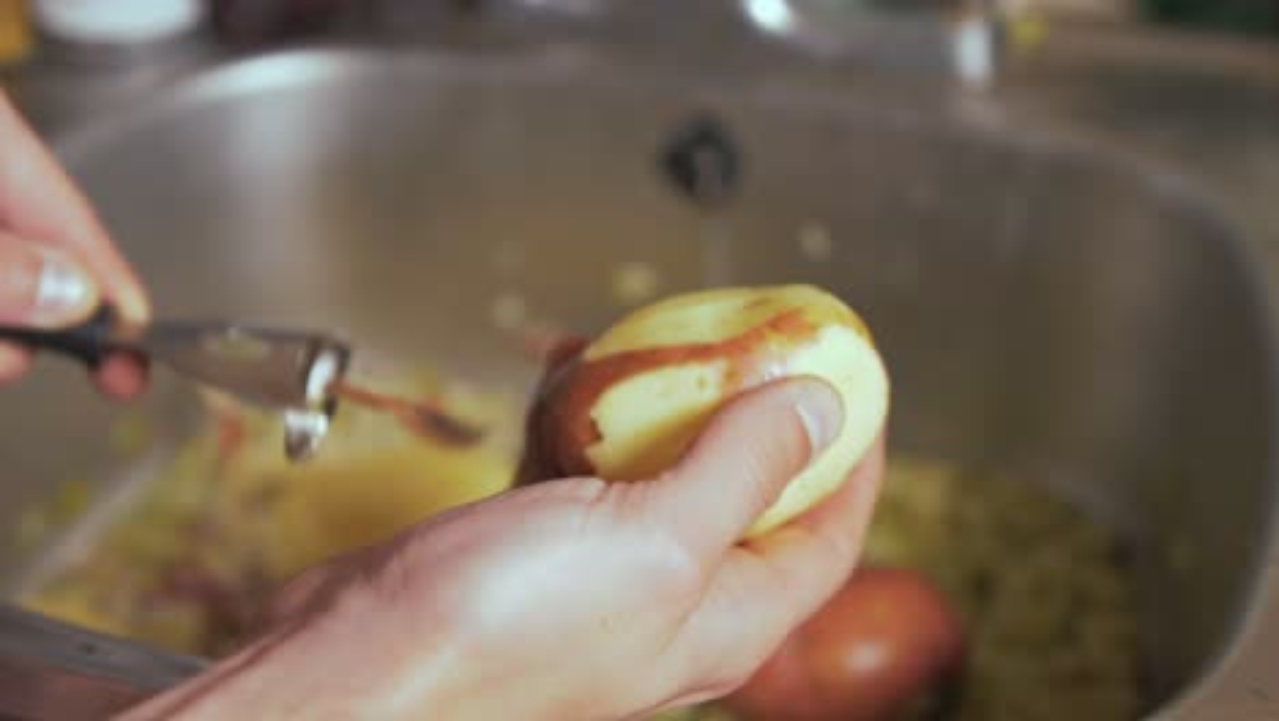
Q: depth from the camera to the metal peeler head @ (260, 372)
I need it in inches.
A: 23.9 in
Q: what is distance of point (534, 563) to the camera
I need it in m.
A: 0.464 m
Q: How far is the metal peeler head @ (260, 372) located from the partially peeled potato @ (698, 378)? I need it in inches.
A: 5.9 in
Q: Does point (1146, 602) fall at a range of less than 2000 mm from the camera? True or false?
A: True
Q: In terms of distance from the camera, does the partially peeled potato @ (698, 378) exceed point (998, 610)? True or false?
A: False
